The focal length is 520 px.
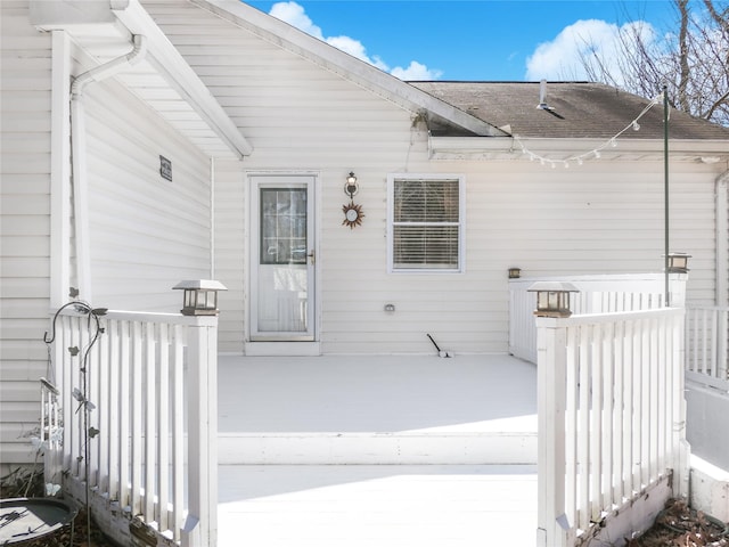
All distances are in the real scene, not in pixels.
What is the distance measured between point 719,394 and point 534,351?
5.24 ft

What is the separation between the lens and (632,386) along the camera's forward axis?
2309 mm

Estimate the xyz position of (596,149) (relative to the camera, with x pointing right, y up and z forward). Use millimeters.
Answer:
(2564, 1367, 5699)

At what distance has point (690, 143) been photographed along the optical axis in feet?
18.6

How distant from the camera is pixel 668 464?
2562mm

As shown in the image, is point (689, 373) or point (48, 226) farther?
point (689, 373)

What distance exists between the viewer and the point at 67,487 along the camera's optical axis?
8.20ft

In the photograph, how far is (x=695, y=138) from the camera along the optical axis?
5.93m

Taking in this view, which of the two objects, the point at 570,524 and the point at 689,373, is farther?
the point at 689,373

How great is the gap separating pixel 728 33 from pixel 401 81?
962 centimetres

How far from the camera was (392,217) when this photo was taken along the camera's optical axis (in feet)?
19.8

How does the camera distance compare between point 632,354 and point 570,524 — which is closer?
point 570,524

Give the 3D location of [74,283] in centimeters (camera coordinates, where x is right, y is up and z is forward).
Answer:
(-166, -6, 294)

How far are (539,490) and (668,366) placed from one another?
46.2 inches

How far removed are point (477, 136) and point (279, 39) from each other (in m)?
2.52

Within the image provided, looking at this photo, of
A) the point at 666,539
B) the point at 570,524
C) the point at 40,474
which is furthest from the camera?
the point at 40,474

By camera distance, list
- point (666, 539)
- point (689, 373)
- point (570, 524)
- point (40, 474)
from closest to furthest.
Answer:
1. point (570, 524)
2. point (666, 539)
3. point (40, 474)
4. point (689, 373)

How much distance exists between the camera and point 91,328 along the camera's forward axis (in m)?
2.38

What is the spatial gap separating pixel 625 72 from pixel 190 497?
591 inches

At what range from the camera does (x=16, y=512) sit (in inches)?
86.0

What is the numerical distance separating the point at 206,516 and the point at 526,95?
7282 millimetres

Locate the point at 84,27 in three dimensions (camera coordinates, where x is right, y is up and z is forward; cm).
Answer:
(-151, 132, 278)

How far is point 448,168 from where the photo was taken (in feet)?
19.8
